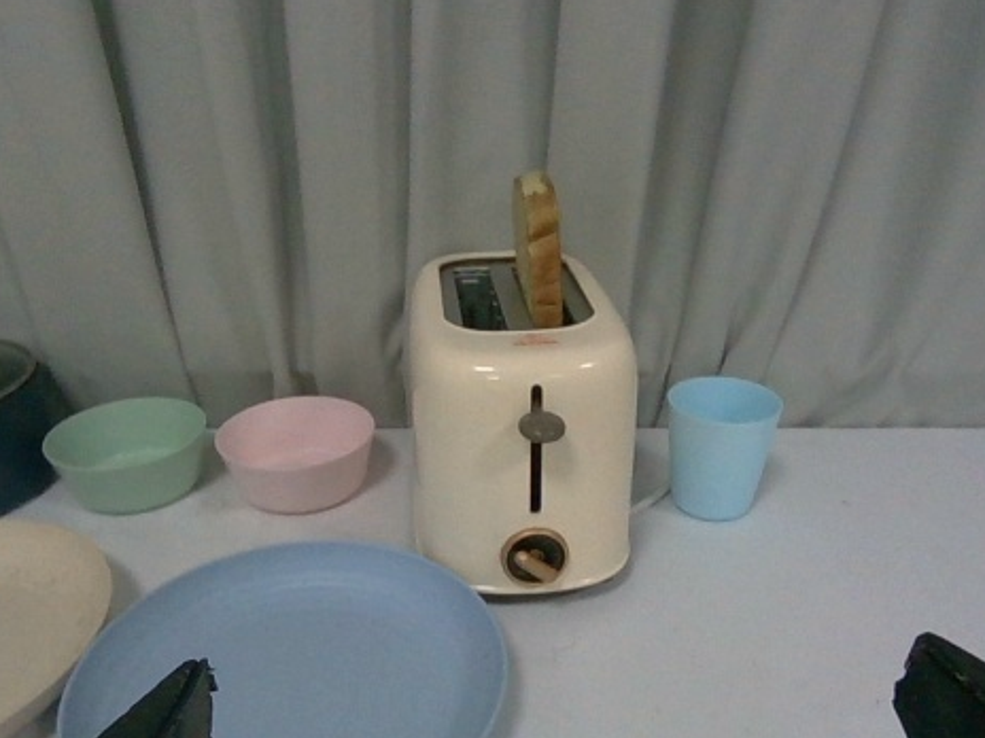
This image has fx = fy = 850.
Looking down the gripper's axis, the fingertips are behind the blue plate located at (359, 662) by 0.281 metres.
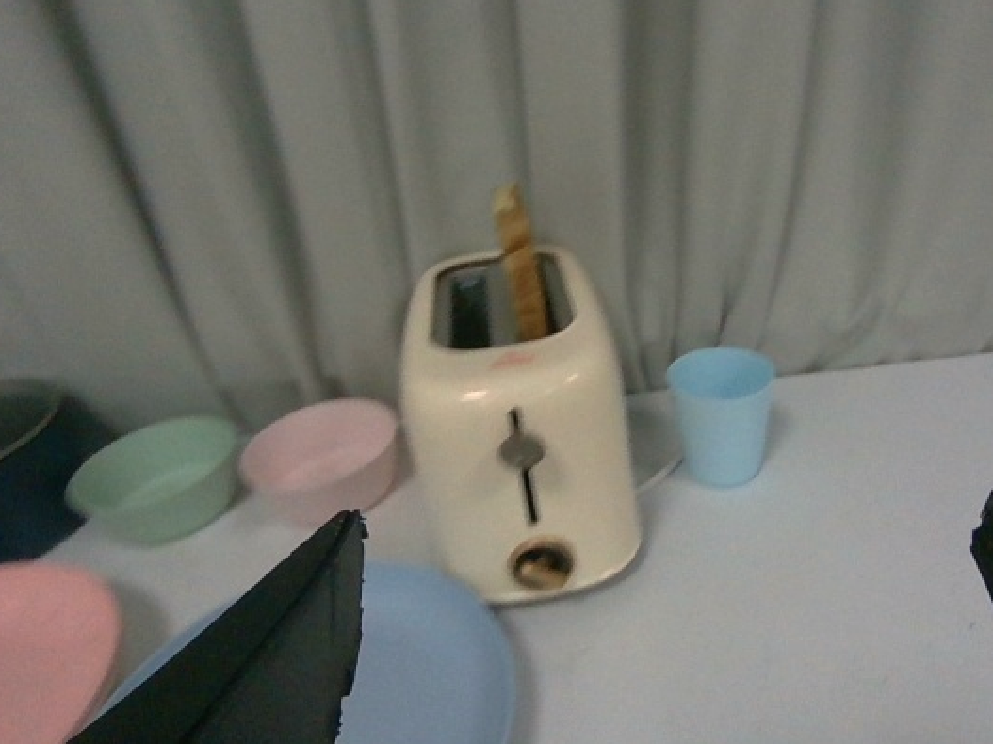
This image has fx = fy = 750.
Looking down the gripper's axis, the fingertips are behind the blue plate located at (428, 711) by 0.176 metres.
